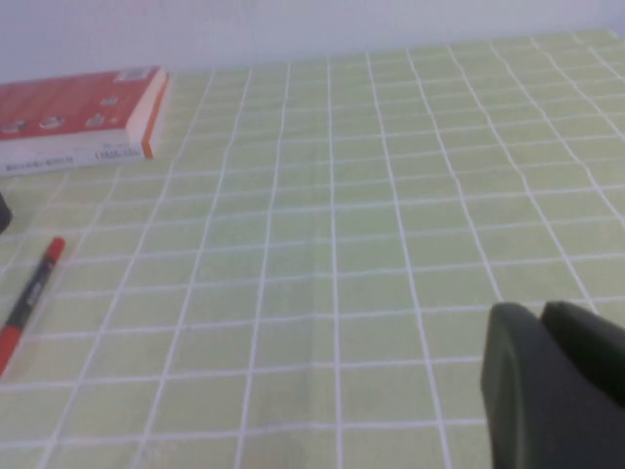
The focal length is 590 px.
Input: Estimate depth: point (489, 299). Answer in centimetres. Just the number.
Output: 34.7
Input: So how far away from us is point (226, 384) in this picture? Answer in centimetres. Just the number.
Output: 31.4
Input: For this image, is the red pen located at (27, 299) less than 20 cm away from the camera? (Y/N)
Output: N.
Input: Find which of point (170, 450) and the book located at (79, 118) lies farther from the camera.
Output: book located at (79, 118)
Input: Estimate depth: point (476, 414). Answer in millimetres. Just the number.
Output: 282
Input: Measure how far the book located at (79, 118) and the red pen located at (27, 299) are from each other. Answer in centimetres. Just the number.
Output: 24.7
